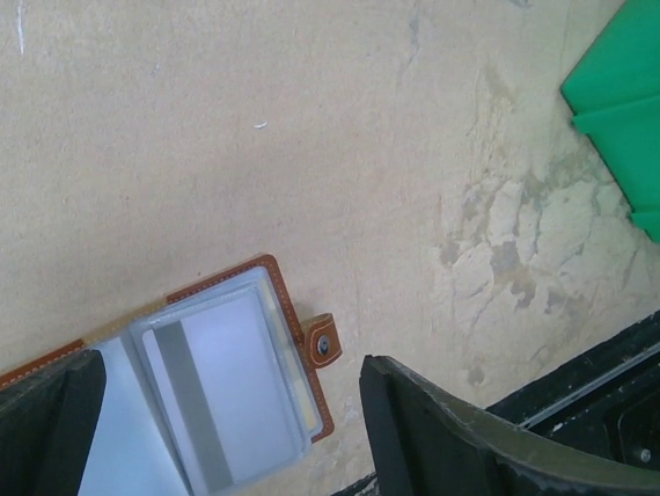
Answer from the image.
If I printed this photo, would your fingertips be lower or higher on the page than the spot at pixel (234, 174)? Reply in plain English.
The fingertips are lower in the photo.
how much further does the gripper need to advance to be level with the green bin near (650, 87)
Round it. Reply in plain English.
About 19cm along the axis.
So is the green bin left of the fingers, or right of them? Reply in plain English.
I'd say right.
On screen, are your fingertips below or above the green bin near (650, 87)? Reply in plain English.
The fingertips appear below the green bin near (650, 87) in the 2D image.
